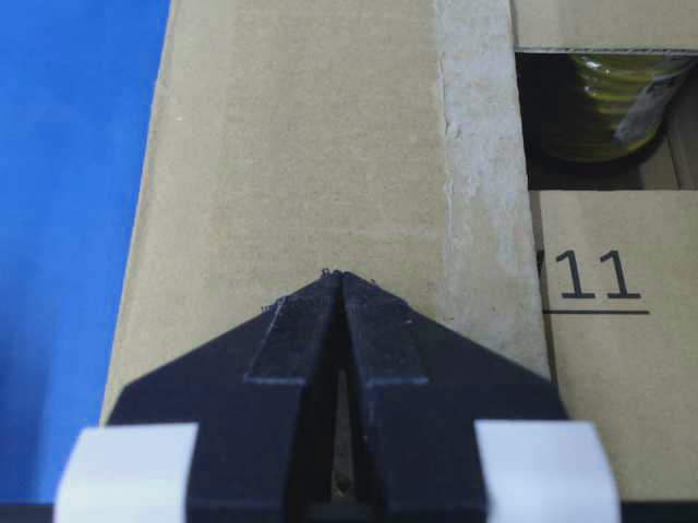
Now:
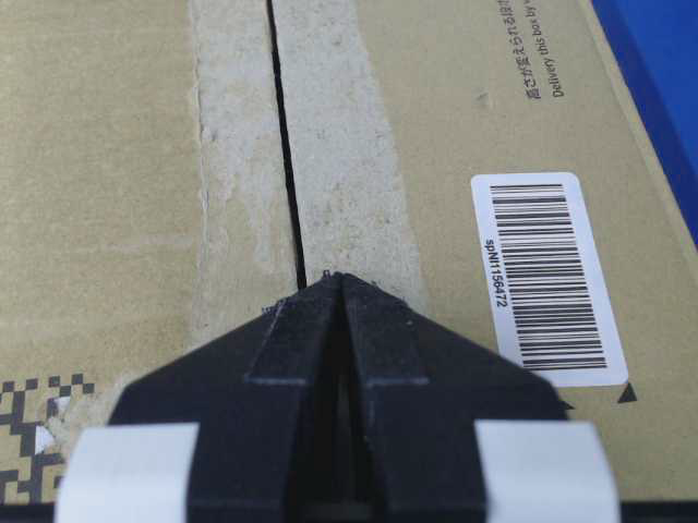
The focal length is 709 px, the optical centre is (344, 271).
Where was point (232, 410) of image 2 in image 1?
on the gripper
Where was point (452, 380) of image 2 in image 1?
on the gripper
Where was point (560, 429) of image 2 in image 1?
on the gripper
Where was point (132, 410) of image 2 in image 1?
on the gripper
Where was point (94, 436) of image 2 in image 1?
on the gripper
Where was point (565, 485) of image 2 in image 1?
on the gripper
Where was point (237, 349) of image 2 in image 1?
on the gripper
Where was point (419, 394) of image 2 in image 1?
on the gripper
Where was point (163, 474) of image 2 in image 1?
on the gripper
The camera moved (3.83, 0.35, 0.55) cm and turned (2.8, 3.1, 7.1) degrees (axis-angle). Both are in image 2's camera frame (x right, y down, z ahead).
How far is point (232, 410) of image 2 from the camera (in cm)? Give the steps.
Same point in image 1: it moves with the camera, so can't triangulate
Depth by eye ≈ 9.0 cm
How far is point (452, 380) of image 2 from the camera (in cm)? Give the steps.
Same point in image 1: it moves with the camera, so can't triangulate
Depth by eye ≈ 9.8 cm
